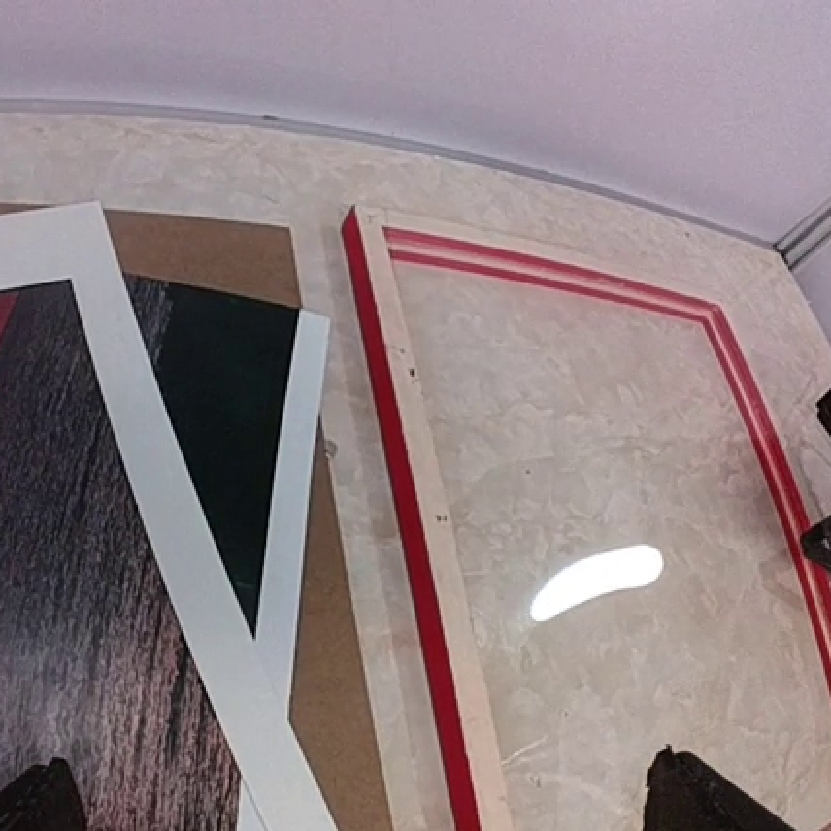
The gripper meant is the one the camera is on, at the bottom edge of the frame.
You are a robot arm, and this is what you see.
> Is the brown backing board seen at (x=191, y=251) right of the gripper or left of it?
That's left.
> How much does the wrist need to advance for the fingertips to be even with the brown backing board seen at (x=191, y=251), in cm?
28.5 centimetres along the approach axis.
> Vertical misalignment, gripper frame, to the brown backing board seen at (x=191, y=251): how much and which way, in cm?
The brown backing board seen at (x=191, y=251) is 4.0 centimetres up.
